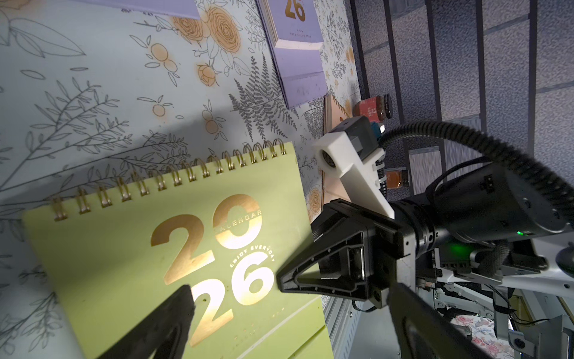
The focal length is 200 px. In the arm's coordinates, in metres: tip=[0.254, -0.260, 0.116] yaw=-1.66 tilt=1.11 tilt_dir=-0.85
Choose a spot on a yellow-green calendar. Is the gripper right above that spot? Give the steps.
Yellow-green calendar: at (206, 226)
Spot straight below the gripper: (212, 276)
Gap right in the image ≈ -0.011 m
Gap up in the image ≈ 0.030 m
Image right, in the arm's axes = (cos(yaw), sin(yaw)) = (cos(-1.66), sin(-1.66)) = (-0.089, -0.996)
Image up, in the arm's axes = (-sin(yaw), cos(yaw)) = (0.996, -0.089)
Move = gap right · image right + gap up · image up = -0.011 · (-0.089, -0.996) + 0.030 · (0.996, -0.089) = (0.031, 0.008) m
Goal = tip + move = (0.254, -0.260) + (0.031, 0.008) = (0.285, -0.252) m
Distance to move = √(0.031² + 0.008²) = 0.032 m
Lined up (within 0.02 m)? 0.032 ≥ 0.02, so no
